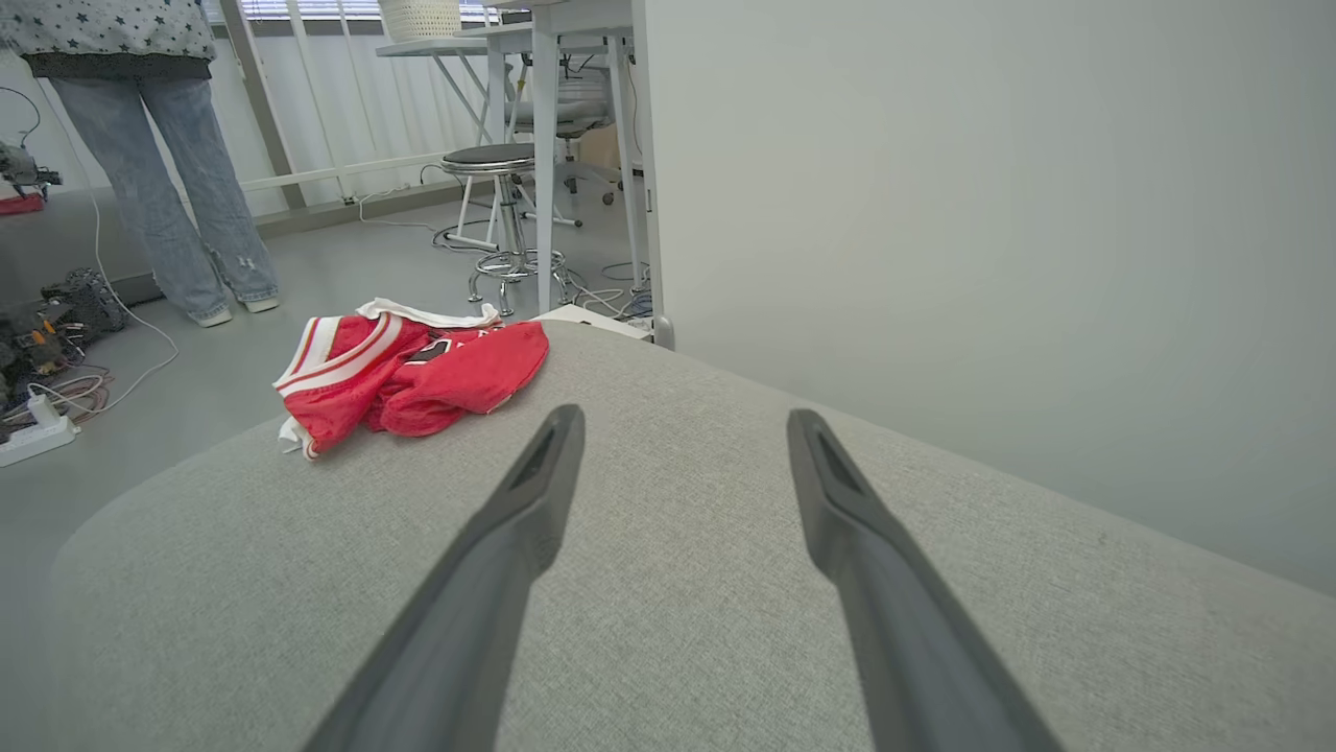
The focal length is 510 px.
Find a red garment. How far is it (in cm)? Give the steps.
Pixel: (387, 372)
Endpoints: (282, 395), (545, 339)
Span in pixels = sqrt((545 - 282)^2 + (395 - 339)^2) = 269 px
Physical span ≈ 22.8 cm
Distance from the camera = focal length * physical span / span in pixels = 510 * 22.8 / 269 = 43.2 cm
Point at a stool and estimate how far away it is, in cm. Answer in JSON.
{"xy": [498, 160], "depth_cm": 140.8}
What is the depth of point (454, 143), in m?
3.130
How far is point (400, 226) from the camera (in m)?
2.670
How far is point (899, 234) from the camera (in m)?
0.560
